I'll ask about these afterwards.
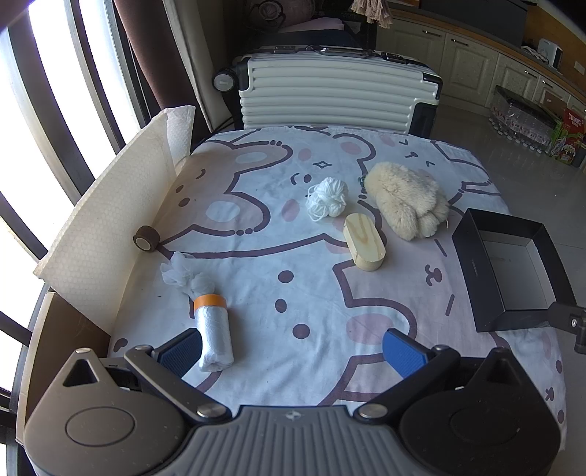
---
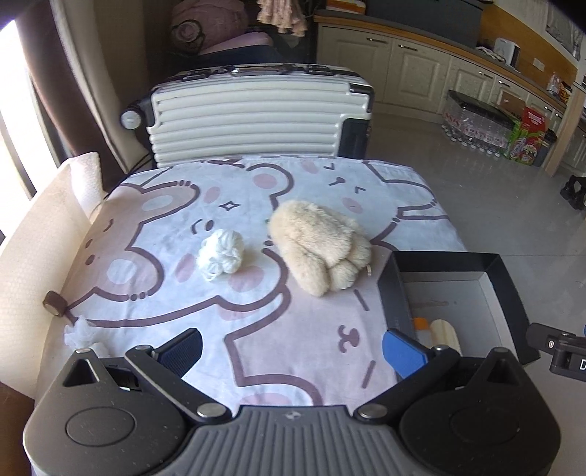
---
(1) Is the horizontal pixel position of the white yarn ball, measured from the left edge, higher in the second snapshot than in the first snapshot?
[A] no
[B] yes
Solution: [A] no
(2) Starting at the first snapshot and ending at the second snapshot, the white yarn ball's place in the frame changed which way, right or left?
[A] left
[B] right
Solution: [A] left
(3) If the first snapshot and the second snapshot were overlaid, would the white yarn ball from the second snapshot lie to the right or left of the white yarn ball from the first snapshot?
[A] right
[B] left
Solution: [B] left
